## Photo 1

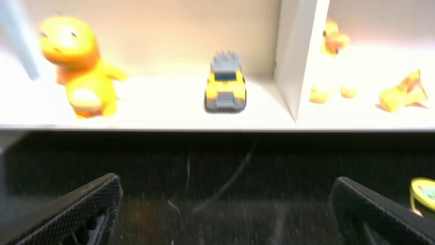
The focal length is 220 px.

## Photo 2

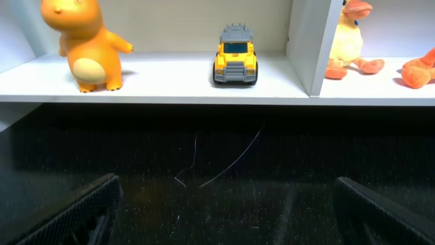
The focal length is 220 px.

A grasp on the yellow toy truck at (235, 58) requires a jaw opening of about 54 mm.
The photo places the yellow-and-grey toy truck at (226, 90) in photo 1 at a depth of 312 mm.
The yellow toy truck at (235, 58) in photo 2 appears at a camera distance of 297 mm.
